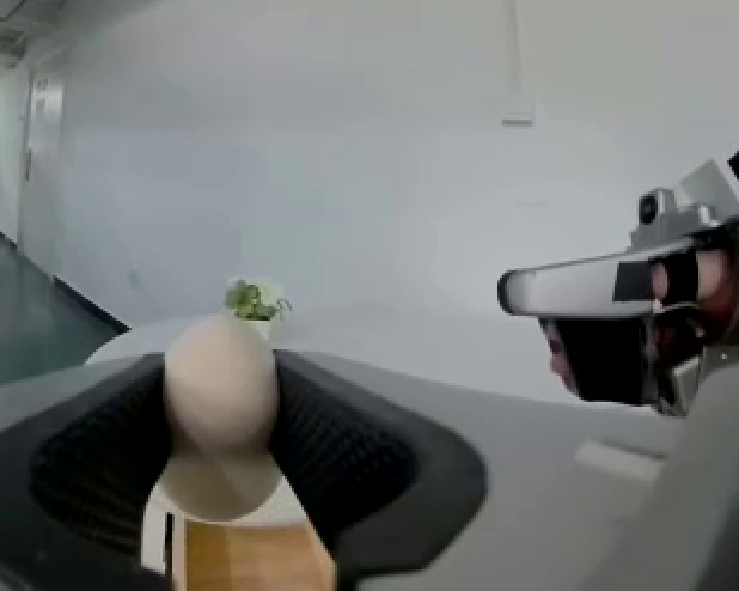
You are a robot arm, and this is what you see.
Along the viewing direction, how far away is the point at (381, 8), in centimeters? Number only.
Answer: 101.8
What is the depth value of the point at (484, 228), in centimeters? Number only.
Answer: 111.9
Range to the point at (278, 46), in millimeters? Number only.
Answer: 1164
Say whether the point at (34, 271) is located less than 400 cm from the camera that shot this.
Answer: Yes
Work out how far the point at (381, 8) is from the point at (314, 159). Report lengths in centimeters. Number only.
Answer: 58.9
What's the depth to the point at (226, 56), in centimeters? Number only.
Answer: 124.7
